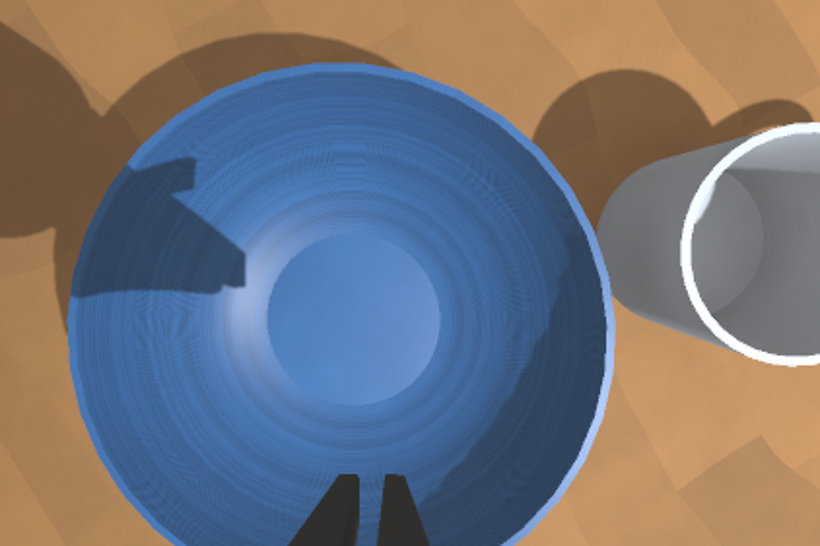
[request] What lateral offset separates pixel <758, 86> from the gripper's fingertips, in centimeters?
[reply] right by 16.3 cm
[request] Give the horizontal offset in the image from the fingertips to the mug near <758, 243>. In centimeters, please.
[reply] right by 16.5 cm
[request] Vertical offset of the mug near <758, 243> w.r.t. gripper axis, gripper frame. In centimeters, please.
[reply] up by 5.5 cm
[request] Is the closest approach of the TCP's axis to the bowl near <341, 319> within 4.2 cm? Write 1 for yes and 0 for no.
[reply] 1
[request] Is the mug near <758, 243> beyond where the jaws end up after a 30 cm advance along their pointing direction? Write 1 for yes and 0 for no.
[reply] 0
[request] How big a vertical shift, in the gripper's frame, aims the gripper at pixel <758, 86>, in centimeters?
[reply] up by 12.4 cm
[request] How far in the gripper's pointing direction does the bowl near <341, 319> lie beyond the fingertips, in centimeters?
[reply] approximately 14.3 cm
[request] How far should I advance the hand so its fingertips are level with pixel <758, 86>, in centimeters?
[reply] approximately 15.2 cm
